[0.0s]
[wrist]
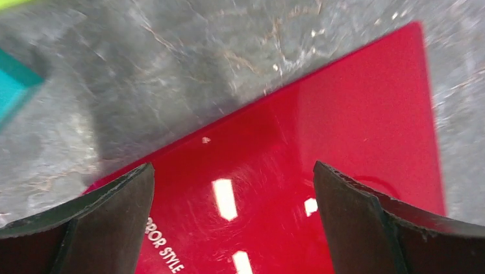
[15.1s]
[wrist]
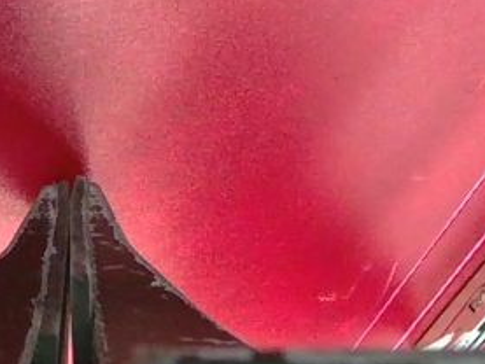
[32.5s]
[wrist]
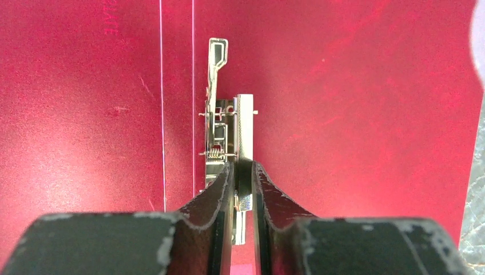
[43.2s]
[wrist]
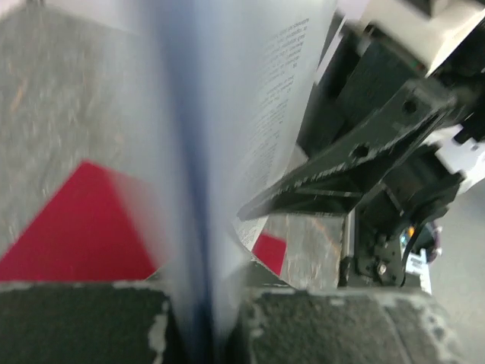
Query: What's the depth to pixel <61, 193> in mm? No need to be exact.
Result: 420
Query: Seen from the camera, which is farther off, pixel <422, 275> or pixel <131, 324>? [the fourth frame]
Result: pixel <422, 275>
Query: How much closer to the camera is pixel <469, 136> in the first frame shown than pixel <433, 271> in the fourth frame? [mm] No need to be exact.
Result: 273
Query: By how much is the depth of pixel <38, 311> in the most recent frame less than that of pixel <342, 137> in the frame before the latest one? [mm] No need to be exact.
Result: 145
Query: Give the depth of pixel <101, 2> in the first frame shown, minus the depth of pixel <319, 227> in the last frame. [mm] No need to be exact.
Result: -371
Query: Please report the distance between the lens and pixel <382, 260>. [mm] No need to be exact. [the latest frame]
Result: 486
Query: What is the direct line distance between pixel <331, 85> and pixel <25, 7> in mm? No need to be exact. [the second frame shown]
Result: 70
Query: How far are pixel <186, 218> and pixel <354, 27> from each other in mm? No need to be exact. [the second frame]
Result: 54
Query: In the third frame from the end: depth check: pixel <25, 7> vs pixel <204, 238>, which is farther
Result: pixel <204, 238>
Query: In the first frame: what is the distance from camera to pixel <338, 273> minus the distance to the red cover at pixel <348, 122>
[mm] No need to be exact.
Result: -82
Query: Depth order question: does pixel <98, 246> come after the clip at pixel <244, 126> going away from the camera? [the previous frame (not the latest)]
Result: No.
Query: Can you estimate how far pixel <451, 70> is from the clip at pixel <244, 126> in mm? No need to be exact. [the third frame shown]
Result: 170
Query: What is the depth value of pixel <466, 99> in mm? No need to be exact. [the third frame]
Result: 195
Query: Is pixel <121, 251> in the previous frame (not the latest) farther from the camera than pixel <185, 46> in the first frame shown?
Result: No.
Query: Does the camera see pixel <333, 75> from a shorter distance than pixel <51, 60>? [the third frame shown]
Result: No.
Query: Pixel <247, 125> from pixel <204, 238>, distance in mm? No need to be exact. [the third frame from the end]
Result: 32
